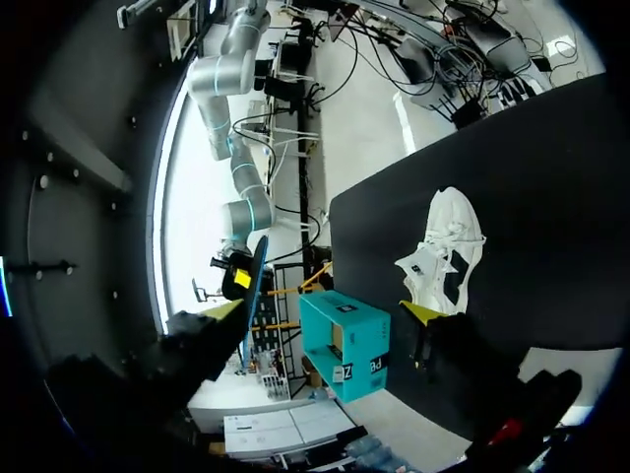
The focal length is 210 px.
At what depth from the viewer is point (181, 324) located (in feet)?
0.207

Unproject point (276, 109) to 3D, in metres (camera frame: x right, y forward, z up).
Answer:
(-0.692, 2.818, 1.913)

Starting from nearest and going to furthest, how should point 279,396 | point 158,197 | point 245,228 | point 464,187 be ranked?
point 464,187 < point 245,228 < point 158,197 < point 279,396

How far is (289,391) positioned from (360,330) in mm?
3228

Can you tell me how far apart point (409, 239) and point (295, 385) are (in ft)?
12.066

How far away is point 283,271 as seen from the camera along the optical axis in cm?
328.1

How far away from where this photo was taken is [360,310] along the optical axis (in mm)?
586

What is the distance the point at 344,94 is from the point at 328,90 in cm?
54.3

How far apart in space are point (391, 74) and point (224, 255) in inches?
74.66

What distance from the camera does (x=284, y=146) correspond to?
3420mm

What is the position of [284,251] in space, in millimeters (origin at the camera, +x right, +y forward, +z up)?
(-566, 3310, -328)

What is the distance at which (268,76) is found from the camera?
2.650 meters

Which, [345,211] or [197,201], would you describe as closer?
[345,211]

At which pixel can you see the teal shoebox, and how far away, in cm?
(346, 336), 47.8 cm

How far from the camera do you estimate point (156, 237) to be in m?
2.309

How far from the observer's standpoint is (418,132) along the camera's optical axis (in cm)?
123.3

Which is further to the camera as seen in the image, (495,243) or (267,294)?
(267,294)

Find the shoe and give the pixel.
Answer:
[448,247]

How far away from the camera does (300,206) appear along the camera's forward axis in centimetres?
350.8
